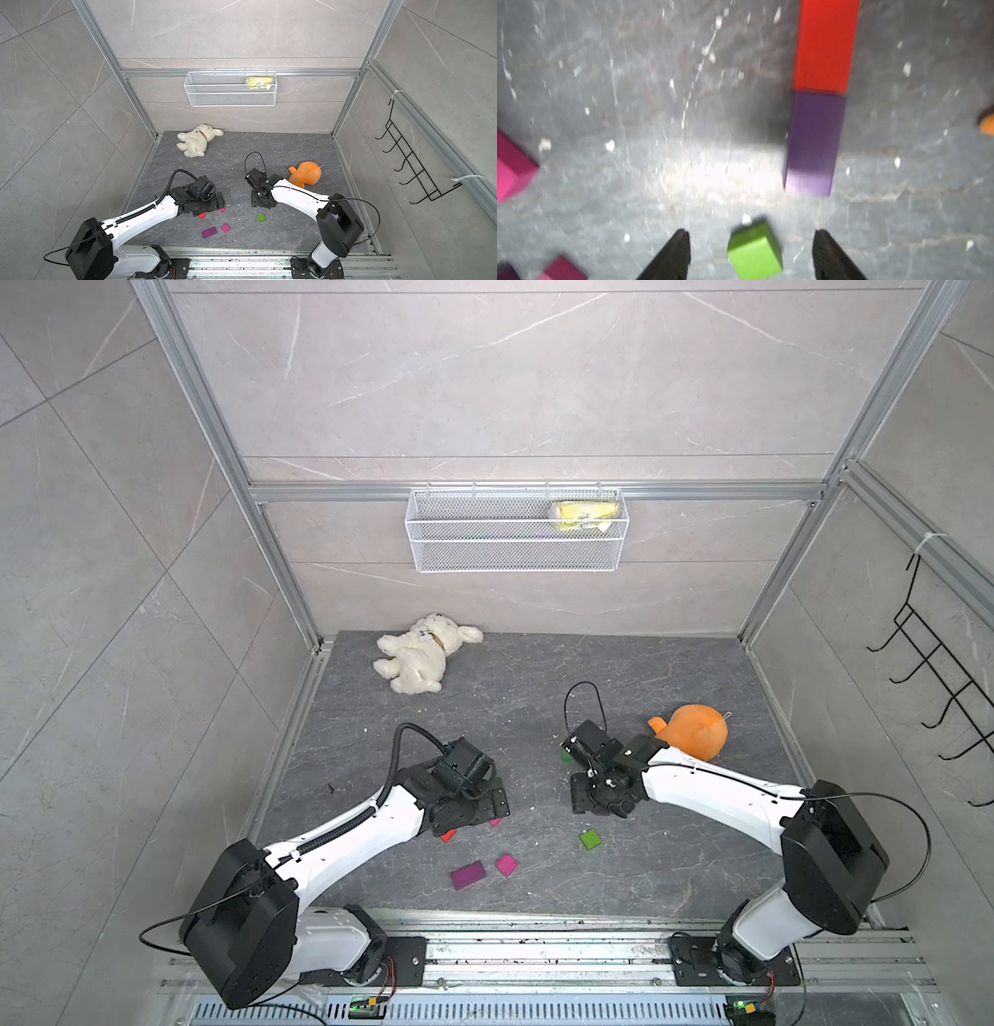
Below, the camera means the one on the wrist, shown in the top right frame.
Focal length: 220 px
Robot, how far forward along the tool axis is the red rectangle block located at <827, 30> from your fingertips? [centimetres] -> 6.3 centimetres
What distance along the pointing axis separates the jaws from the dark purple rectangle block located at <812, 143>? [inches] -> 1.9 inches
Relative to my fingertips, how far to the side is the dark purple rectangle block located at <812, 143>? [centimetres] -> Right by 3.3 centimetres
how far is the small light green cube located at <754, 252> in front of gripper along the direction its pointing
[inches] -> 1.3 inches
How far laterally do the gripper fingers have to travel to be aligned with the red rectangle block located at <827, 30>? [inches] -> Right by 1.5 inches
